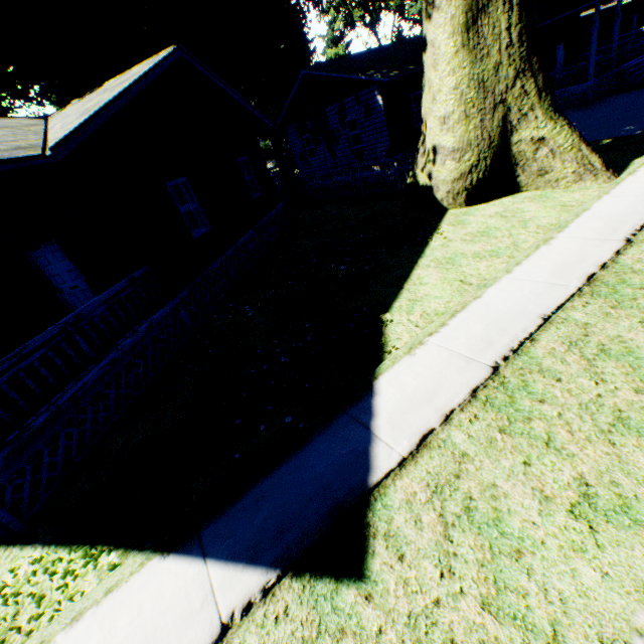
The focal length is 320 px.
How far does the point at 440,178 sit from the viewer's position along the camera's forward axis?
33.4 feet

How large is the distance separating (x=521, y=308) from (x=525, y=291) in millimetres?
525

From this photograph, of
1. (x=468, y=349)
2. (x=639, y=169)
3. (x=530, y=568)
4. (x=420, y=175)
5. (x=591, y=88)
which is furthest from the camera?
(x=591, y=88)

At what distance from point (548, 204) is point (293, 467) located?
29.4ft

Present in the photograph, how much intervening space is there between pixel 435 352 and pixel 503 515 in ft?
7.81

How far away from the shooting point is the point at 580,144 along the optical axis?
27.4 feet

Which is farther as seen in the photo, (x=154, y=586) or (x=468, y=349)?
(x=468, y=349)

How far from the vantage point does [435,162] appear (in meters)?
10.2

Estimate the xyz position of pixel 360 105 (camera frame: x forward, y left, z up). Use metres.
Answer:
(17.27, -2.08, 11.63)

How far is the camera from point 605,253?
558cm

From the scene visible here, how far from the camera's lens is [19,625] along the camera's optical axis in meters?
3.45

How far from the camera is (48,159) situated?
17.5ft

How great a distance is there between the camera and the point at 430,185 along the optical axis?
10734 mm

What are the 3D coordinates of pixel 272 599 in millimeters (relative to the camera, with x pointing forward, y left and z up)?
(2844, 440, -2448)

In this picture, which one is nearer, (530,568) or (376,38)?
(530,568)

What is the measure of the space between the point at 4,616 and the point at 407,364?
5637 millimetres

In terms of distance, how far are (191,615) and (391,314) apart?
16.7 feet

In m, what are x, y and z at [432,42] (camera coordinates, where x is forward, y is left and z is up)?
(8.91, -3.05, 7.73)

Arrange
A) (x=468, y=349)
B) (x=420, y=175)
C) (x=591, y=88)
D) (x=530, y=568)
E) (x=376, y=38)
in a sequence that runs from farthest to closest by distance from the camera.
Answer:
(x=376, y=38) → (x=591, y=88) → (x=420, y=175) → (x=468, y=349) → (x=530, y=568)

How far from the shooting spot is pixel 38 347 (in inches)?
342

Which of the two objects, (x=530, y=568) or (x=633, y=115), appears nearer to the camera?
(x=530, y=568)

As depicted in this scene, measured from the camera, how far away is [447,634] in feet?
7.59

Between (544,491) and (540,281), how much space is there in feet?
12.6
